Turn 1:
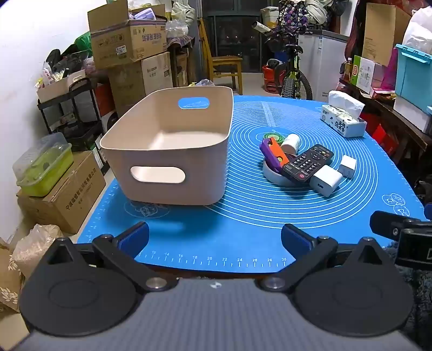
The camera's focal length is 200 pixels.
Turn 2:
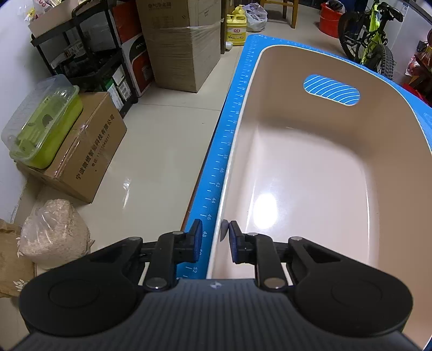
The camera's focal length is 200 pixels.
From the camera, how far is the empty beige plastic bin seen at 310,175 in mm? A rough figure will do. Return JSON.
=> {"result_mm": 239}
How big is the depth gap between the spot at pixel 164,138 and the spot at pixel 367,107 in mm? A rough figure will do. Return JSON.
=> {"result_mm": 637}
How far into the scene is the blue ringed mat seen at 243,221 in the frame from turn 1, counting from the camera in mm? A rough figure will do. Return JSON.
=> {"result_mm": 296}
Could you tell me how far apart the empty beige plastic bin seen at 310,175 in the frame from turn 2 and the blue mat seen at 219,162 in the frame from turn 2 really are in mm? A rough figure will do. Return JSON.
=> {"result_mm": 119}
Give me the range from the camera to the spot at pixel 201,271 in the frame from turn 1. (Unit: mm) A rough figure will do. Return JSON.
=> {"result_mm": 237}
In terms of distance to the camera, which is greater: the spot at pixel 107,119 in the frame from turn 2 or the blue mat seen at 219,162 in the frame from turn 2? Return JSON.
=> {"result": "spot at pixel 107,119 in the frame from turn 2"}
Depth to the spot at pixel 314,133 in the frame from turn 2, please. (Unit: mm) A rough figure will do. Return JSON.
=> {"result_mm": 267}
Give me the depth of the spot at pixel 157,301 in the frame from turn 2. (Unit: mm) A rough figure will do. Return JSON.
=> {"result_mm": 50}
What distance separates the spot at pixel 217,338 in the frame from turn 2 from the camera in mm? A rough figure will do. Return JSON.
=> {"result_mm": 37}
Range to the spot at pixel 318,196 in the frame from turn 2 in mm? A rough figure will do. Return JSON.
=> {"result_mm": 226}
